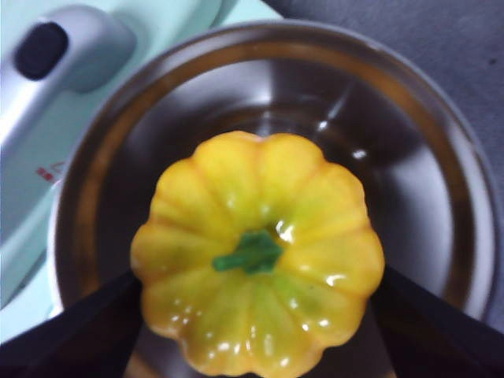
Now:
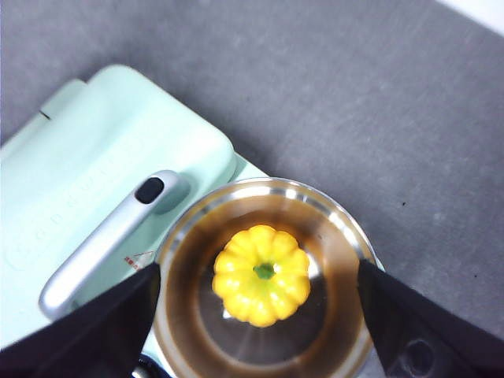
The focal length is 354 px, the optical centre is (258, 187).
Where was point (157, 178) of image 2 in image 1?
[55, 24]
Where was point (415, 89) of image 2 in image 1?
out of view
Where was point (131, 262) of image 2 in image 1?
[50, 177]
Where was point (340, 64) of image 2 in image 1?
out of view
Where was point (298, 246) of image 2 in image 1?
[330, 153]
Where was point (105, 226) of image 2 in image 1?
out of view
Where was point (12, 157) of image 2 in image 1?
out of view
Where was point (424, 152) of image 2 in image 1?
out of view
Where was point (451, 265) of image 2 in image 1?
out of view
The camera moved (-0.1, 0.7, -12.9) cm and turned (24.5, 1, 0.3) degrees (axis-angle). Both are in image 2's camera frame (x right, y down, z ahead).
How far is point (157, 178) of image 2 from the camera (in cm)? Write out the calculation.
In image 1: (55, 24)
Lens distortion: small
Without the rotation = (55, 24) rotated by (-24.5, -1, -0.3) degrees = (65, 186)
Parallax in x = 65 − 157 = -92 px
Pixels from centre = 65 − 258 = -193 px
Depth = (focal length × move right − pixels from centre × move ahead) ÷ parallax = (354 × (-0.1) − (-193) × (-12.9)) ÷ (-92) = (-35.4 − 2489.7) ÷ (-92) = -2525.1 ÷ (-92) = 27.4 cm
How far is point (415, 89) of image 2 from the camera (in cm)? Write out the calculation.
In image 1: out of view, so can't triangulate
Estimated depth ≈ 45.7 cm
